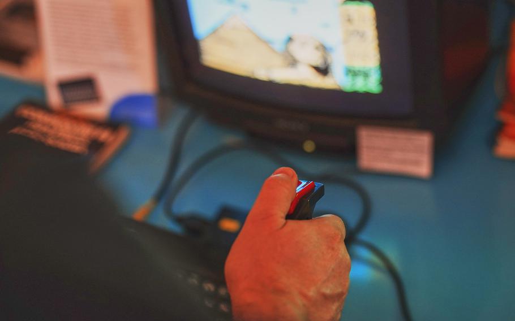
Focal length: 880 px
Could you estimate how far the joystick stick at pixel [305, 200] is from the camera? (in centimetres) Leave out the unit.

80.6

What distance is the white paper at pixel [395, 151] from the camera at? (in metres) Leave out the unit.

1.123

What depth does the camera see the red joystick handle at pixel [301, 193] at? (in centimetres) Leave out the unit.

81.0

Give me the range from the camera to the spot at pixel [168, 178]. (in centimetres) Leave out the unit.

119.4

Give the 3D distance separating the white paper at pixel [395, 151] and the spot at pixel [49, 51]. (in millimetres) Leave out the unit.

518

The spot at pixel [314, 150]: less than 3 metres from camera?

Yes

